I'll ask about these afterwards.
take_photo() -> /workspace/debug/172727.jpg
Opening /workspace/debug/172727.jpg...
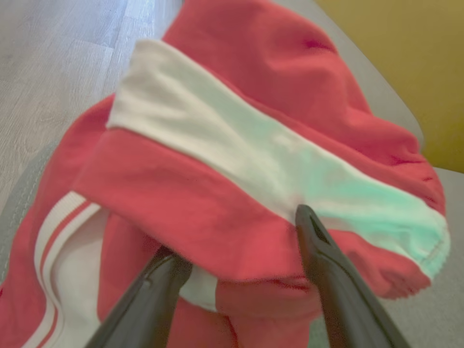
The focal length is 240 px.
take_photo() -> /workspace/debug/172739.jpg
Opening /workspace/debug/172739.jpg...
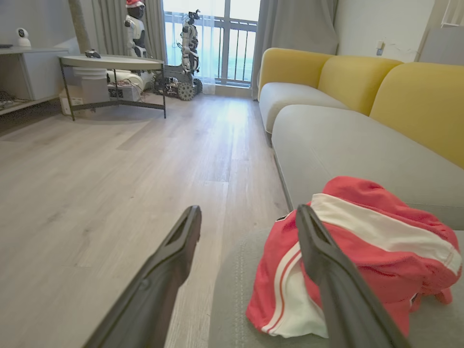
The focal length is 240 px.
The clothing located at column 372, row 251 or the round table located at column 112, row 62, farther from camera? The farther one is the round table.
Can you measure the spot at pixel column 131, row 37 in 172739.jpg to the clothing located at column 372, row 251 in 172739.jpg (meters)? I'd say 3.227 m.
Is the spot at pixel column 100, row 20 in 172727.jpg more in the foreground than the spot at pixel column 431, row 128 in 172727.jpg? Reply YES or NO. NO
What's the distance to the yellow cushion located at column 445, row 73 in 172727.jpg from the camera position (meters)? Around 0.627 m.
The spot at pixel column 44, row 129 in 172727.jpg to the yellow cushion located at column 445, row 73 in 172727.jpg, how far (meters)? roughly 1.091 m
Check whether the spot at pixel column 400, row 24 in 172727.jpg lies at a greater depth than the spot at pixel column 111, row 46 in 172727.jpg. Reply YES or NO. NO
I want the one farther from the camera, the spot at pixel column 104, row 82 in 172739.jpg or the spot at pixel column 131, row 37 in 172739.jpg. The more distant is the spot at pixel column 131, row 37 in 172739.jpg.
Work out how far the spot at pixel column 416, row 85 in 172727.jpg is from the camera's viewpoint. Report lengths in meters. About 0.699 m.
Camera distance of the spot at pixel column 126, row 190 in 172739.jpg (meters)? Maybe 1.169 m.
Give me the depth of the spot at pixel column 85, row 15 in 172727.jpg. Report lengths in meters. 1.045 m, roughly.
